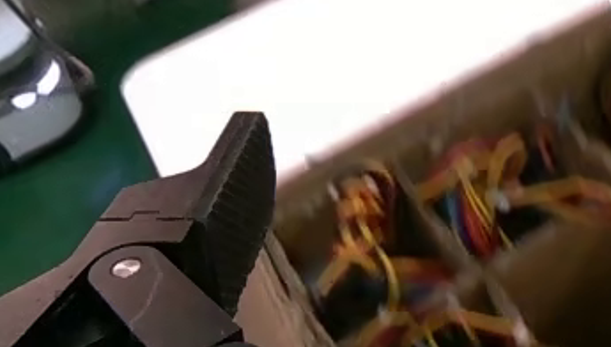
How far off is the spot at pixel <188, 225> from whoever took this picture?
0.119 metres.
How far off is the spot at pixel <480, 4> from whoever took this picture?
0.939 metres.
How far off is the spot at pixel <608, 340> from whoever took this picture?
0.427 metres.
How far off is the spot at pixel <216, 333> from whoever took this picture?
0.095 metres.
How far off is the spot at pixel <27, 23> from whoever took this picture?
1.946 metres.
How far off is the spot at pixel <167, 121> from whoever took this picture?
0.963 metres.
